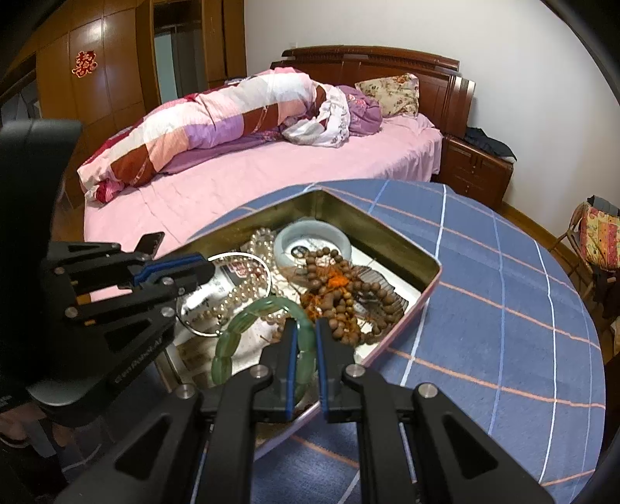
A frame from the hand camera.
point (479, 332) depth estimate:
163 millimetres
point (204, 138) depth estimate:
728 millimetres
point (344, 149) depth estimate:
856 millimetres
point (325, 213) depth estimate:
243 millimetres
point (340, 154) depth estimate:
811 millimetres
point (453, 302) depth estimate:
188 millimetres
